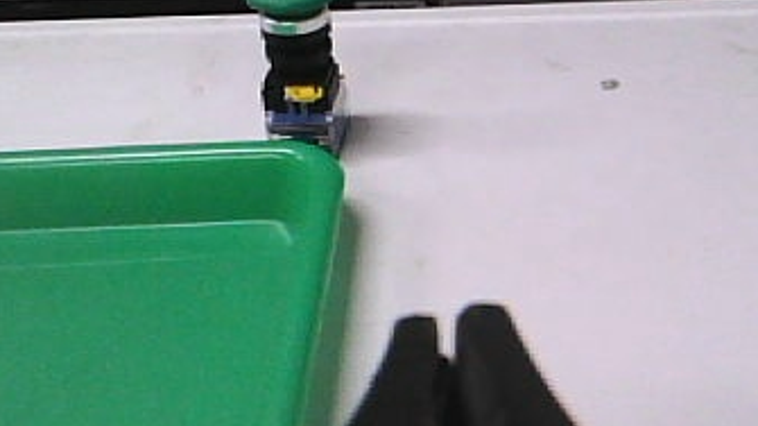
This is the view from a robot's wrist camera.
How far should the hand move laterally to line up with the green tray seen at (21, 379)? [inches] Around 5.7 in to the left.
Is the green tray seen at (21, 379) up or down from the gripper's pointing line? The gripper should go down.
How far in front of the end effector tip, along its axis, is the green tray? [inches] 8.4 in ahead.
